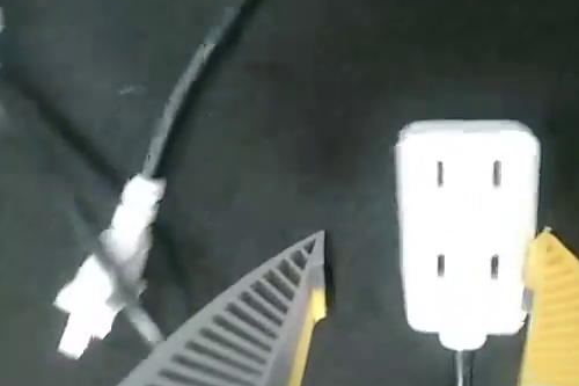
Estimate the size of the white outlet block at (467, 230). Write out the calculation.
True size ~ 5.5 cm
Edges: (467, 122), (467, 349)
Size in the image = 349 - 122 = 227 px
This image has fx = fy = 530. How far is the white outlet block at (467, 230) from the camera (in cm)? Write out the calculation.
Distance = focal length * true size / size in the image = 530 * 5.5 / 227 = 12.8 cm
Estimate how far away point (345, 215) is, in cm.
14.1
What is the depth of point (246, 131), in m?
0.139
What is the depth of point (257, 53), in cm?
13.3
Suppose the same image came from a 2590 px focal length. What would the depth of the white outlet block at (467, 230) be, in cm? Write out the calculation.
Distance = focal length * true size / size in the image = 2590 * 5.5 / 227 = 62.8 cm
